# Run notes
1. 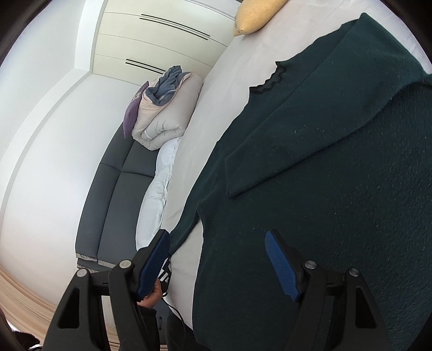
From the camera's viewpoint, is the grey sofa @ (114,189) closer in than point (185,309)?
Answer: no
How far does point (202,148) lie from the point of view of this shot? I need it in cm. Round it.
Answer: 59 cm
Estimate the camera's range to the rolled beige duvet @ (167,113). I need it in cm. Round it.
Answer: 118 cm
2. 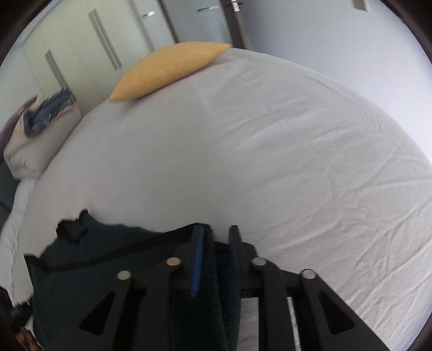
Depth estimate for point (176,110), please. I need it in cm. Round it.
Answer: 33 cm
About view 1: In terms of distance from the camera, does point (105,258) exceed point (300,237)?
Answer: yes
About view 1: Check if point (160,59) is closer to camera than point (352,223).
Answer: no
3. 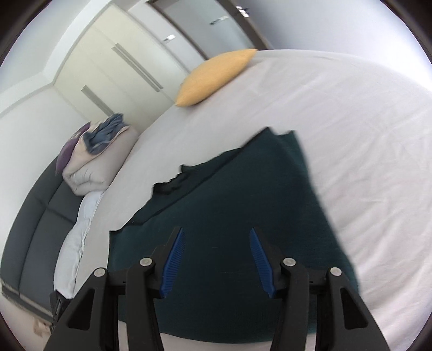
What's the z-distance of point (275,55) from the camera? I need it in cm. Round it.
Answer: 52 cm
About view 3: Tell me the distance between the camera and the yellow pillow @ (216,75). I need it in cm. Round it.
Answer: 62 cm
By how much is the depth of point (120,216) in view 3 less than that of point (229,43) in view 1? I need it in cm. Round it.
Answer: 132 cm
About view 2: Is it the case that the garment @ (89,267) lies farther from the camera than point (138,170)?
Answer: no
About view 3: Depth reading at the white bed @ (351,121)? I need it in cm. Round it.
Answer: 17 cm
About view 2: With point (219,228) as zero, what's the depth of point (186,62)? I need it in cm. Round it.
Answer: 31 cm
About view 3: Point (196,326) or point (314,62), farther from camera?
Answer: point (314,62)
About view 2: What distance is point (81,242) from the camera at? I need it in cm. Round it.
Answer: 17 cm
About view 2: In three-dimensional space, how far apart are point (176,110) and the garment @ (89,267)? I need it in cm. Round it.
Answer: 34 cm
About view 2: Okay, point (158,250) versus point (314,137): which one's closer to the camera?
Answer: point (158,250)
